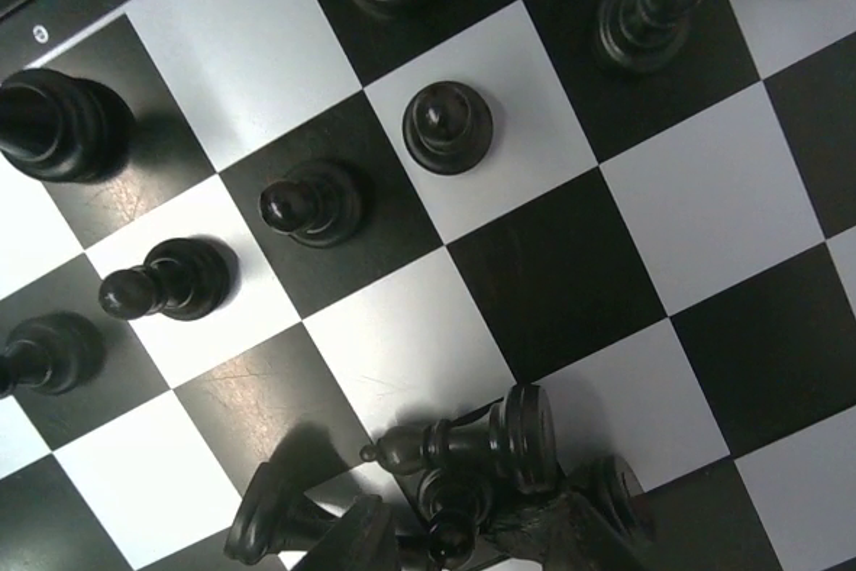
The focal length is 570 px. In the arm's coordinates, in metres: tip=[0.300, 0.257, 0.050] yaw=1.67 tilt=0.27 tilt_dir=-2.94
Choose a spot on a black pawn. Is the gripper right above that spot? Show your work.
Black pawn: pixel (449, 119)
Going straight down, the gripper lands at: (471, 502)
Offset right in the picture ≈ -0.003 m
Offset up in the picture ≈ 0.064 m
Picture right, in the arm's axes = (cos(yaw), sin(yaw)) = (cos(1.67), sin(1.67)) = (-0.099, 0.995)
Picture up, in the arm's axes = (-sin(yaw), cos(yaw)) = (-0.995, -0.099)
Move = offset right × picture right + offset up × picture up = -0.003 × (-0.099, 0.995) + 0.064 × (-0.995, -0.099) = (-0.063, -0.009) m
New position = tip + move = (0.300, 0.257) + (-0.063, -0.009) = (0.237, 0.248) m
Distance to move = √((-0.063)² + (-0.009)²) = 0.064 m
Lined up (within 0.02 m)? 0.064 ≥ 0.02, so no
